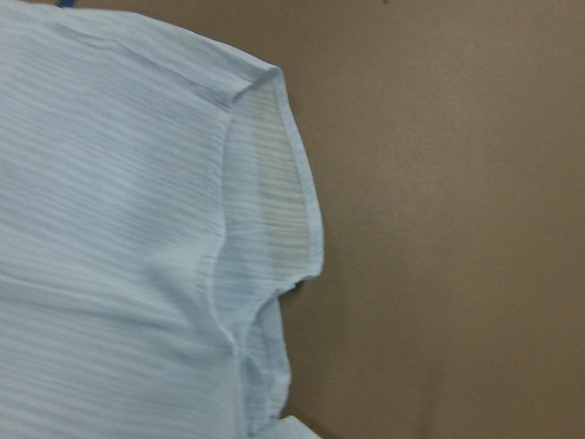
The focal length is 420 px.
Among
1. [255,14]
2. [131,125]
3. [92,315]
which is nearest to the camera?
[92,315]

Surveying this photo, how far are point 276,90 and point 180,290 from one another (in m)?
0.131

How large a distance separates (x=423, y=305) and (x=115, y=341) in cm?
16.8

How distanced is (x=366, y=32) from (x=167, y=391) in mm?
245

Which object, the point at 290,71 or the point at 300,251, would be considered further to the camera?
the point at 290,71

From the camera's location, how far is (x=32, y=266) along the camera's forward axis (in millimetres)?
221

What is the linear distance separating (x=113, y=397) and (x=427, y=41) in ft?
0.925

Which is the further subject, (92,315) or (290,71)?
(290,71)

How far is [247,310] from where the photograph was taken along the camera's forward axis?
0.753ft

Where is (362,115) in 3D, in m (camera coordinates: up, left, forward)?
(0.063, -0.042, 0.261)

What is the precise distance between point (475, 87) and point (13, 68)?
27.9 centimetres

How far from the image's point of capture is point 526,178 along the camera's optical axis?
264 millimetres

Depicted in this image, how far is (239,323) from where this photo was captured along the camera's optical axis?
0.228m

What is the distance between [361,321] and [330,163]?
0.093 m

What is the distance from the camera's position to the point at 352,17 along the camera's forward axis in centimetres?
27.7

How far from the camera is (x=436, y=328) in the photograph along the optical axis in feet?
0.778

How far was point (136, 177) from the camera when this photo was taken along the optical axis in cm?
24.0

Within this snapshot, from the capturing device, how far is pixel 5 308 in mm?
216

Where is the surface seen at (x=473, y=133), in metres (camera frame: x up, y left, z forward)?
(0.053, -0.114, 0.268)

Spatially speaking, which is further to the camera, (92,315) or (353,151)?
(353,151)

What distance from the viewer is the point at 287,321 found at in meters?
0.230

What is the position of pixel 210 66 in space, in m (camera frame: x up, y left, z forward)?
(0.093, 0.051, 0.258)

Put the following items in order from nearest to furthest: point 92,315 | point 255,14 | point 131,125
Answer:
point 92,315 < point 131,125 < point 255,14
